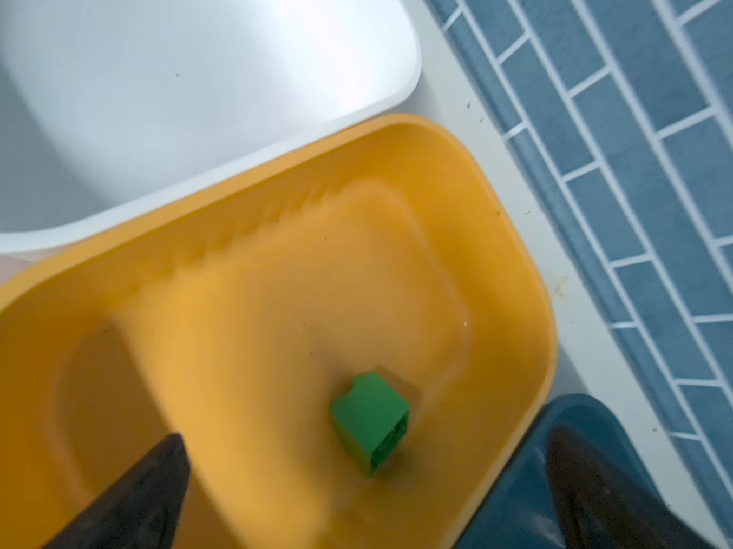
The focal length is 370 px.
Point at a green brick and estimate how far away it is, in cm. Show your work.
Pixel: (372, 419)
Edges: (345, 445), (397, 392)
Span in pixels = √((397 − 345)² + (445 − 392)²) = 74 px
True span ≈ 3.6 cm
Distance from the camera = focal length × true span / span in pixels = 370 × 3.6 / 74 = 18.0 cm
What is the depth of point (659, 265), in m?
0.327
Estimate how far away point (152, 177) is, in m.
0.192
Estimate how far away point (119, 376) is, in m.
0.161
